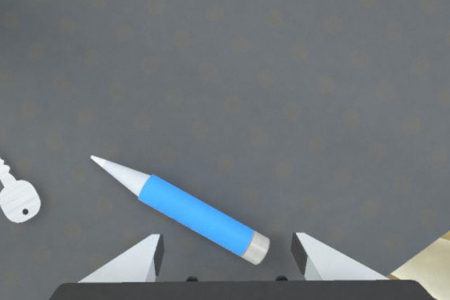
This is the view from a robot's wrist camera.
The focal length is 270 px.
Prompt: Tell me whether the jaws would still fall short of the key once pushed 9 mm along their axis.
Response: Yes.

Prompt: How far forward of the tool tip is the spot at pixel (444, 189), along the tool axis?
Response: Around 19 mm to go.

Prompt: How far forward is the spot at pixel (254, 194), measured from the fingertips along where the gripper points?
Response: 21 mm in the pointing direction.

Prompt: What move in the plane at right angles to the fingers makes the tool tip face the marker head-on?
Response: 21 mm to the left and 17 mm up to line up with the marker.

